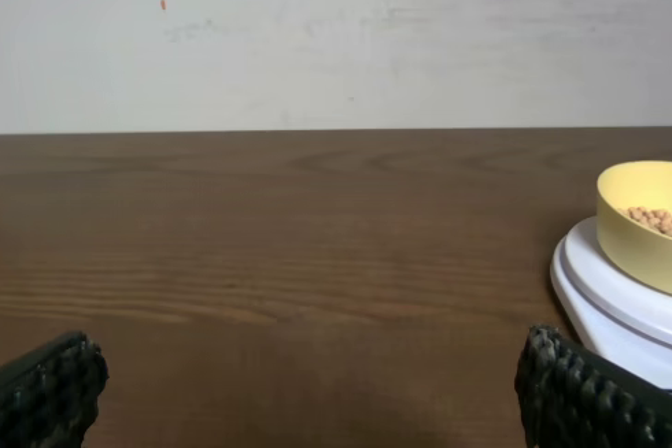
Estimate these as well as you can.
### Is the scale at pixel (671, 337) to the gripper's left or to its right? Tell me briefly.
Right.

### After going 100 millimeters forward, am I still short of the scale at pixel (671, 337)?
yes

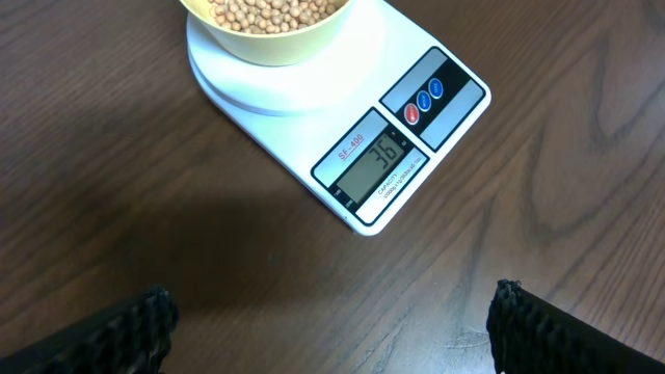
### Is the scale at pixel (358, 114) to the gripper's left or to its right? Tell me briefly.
Right.

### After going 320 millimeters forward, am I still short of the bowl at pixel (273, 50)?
no

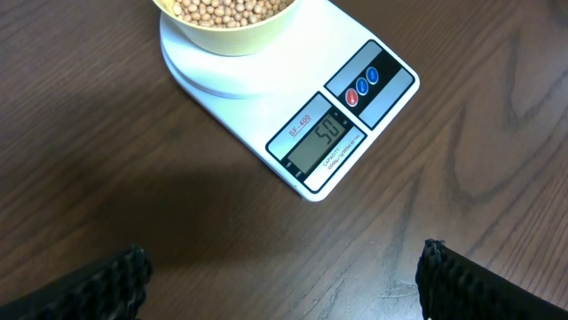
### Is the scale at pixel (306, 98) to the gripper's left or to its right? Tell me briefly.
Right.

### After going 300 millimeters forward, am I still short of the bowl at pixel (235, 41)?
no

